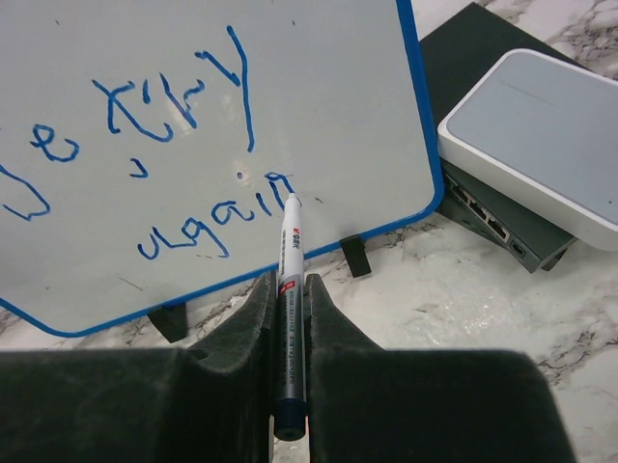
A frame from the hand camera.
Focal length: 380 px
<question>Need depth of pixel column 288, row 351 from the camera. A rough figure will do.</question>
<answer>From the lens, pixel column 288, row 351 is about 11 cm away.</answer>
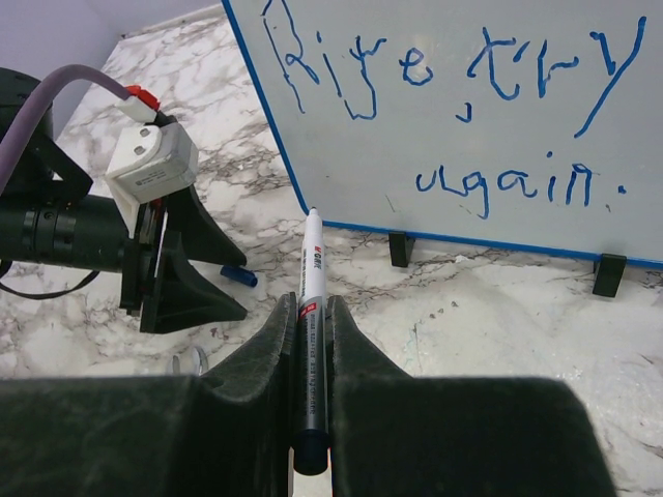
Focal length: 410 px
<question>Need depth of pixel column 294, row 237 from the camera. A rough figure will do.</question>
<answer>From the lens, pixel column 294, row 237 is about 40 cm away.</answer>
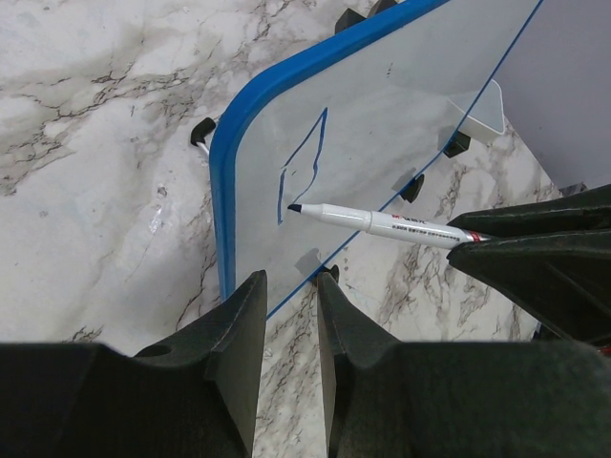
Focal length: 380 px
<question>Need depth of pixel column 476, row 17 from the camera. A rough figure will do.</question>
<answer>From the lens, pixel column 476, row 17 is about 17 cm away.</answer>
